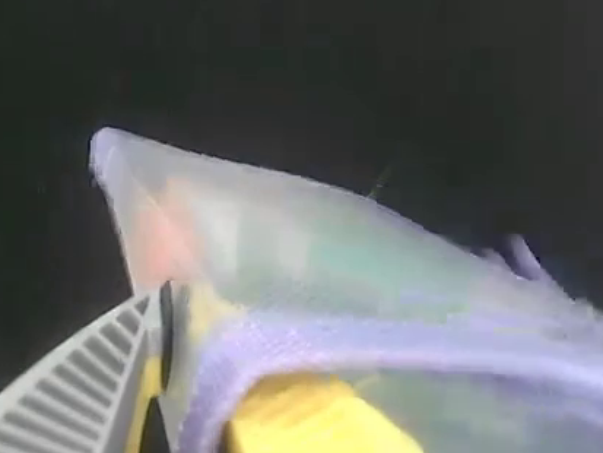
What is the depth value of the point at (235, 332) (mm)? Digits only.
104
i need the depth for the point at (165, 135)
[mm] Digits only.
295
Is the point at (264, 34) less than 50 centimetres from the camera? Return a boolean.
True
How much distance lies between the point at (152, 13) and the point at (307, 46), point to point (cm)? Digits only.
7.6
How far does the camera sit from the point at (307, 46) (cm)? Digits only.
32.0
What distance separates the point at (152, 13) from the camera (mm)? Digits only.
292
